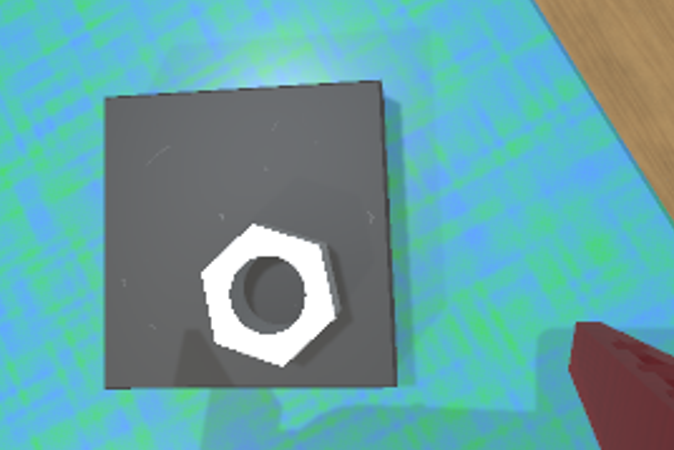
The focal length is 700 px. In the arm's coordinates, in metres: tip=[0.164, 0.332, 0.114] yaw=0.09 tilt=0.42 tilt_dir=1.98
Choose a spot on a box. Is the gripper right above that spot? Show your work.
Box: at (209, 194)
Where the gripper would land: (307, 282)
Gap right in the image ~ -0.031 m
Gap up in the image ~ 0.022 m
Image right, in the arm's axes = (cos(yaw), sin(yaw)) = (cos(0.09), sin(0.09)) = (0.996, 0.090)
Image up, in the arm's axes = (-sin(yaw), cos(yaw)) = (-0.090, 0.996)
Move = gap right * image right + gap up * image up = -0.031 * (0.996, 0.090) + 0.022 * (-0.090, 0.996) = (-0.033, 0.019) m
Target = tip + move = (0.164, 0.332) + (-0.033, 0.019) = (0.131, 0.351) m
Length of the move = sqrt((-0.033)**2 + 0.019**2) = 0.038 m
Lined up (within 0.02 m)? 0.038 >= 0.02, so no
